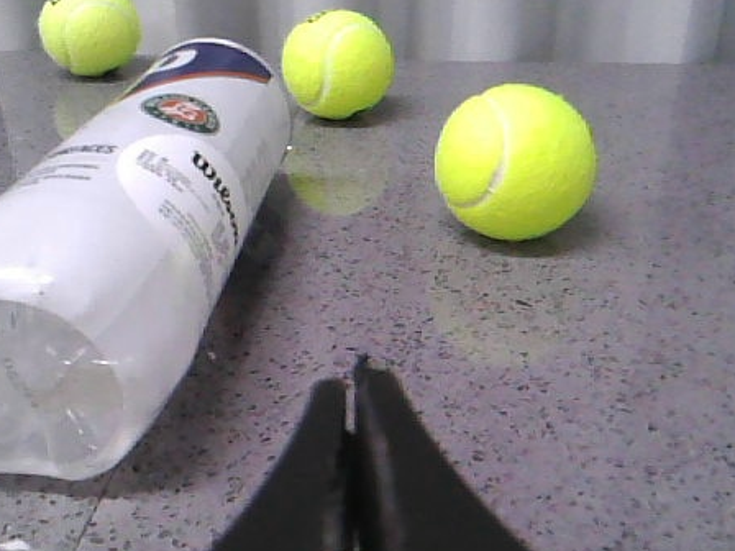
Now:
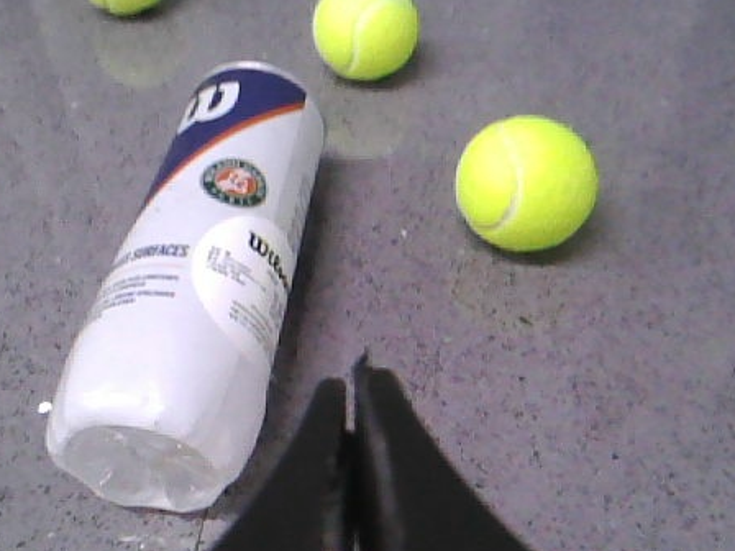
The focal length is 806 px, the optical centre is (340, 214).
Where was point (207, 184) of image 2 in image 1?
[148, 108]
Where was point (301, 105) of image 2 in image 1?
[264, 80]
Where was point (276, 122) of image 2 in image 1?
[235, 81]
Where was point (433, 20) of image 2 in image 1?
[408, 83]
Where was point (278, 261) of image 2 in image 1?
[226, 193]
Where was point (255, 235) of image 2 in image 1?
[200, 156]
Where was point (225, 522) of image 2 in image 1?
[131, 502]
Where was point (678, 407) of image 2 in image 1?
[723, 380]
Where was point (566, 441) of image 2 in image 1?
[587, 413]
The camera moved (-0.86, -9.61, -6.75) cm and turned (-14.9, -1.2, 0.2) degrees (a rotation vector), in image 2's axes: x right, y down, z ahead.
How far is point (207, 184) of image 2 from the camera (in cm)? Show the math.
In image 1: (148, 108)
Lens distortion: small
Without the rotation = (148, 108) rotated by (14.9, 1.2, -0.2) degrees = (152, -116)
Disparity in y = -116 − 184 = -300 px
Pixels from centre = -116 − 214 = -330 px
Depth = (focal length × move down − pixels from centre × move ahead) / disparity = (806 × (-9.61) − (-330) × (-6.75)) / (-300) = (-7745.66 − 2227.5) / (-300) = -9973.16 / (-300) = 33.2 cm
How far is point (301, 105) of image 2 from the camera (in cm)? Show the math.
In image 1: (264, 80)
Lens distortion: small
Without the rotation = (264, 80) rotated by (14.9, 1.2, -0.2) degrees = (275, -150)
Disparity in y = -150 − 105 = -255 px
Pixels from centre = -150 − 214 = -364 px
Depth = (focal length × move down − pixels from centre × move ahead) / disparity = (806 × (-9.61) − (-364) × (-6.75)) / (-255) = (-7745.66 − 2457) / (-255) = -10202.66 / (-255) = 40.0 cm
